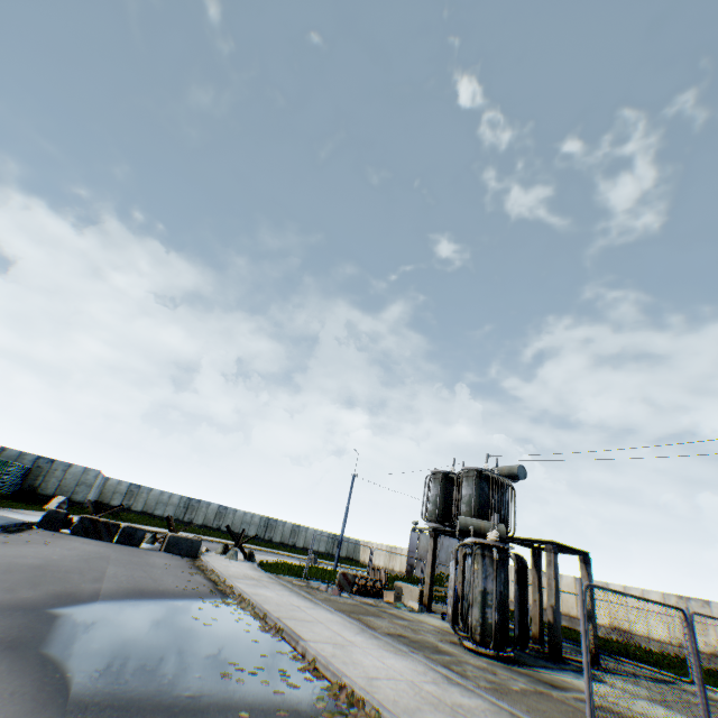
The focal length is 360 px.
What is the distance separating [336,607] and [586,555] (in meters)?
10.0

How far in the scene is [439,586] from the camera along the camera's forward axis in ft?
93.2

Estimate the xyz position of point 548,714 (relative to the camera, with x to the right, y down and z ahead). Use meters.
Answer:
(3.39, 6.36, 6.43)

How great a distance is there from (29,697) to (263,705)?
2.64 meters

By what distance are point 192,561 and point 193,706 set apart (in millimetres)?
15015

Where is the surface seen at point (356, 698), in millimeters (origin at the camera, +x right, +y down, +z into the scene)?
(-42, 5111, 5406)

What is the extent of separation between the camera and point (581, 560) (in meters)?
14.3

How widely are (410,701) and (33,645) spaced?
5.47m

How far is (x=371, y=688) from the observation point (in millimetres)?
5691

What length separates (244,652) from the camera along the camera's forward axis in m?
6.61

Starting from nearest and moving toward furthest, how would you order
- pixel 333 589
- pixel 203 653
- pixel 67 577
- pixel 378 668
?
pixel 203 653 → pixel 378 668 → pixel 67 577 → pixel 333 589

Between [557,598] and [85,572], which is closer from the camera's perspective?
[85,572]

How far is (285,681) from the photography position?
5738 millimetres

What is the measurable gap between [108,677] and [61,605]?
3404mm

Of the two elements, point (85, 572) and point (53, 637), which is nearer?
point (53, 637)

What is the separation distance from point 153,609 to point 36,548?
7.09 meters

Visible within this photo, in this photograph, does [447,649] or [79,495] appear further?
[79,495]

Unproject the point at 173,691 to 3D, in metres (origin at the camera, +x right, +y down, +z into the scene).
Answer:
(-2.38, 4.27, 4.61)

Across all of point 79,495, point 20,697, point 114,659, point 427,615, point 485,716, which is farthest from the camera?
point 79,495

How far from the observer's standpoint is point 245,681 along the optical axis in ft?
17.7

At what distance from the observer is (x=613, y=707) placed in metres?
7.88

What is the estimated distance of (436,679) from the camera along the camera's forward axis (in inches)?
273

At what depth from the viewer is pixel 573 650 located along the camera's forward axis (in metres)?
15.5
